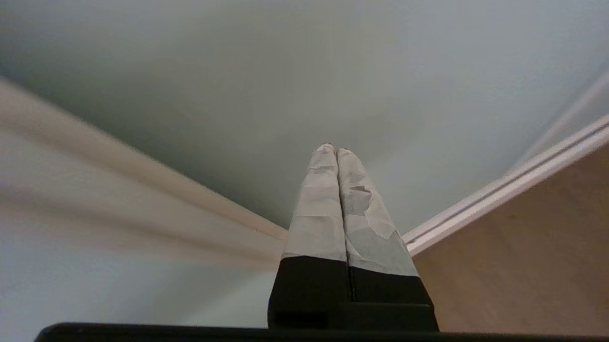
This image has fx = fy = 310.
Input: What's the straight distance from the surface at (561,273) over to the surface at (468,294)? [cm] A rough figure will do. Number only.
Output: 25
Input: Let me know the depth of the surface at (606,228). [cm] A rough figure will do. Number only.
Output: 78
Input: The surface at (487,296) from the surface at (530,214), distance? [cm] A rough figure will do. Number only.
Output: 28
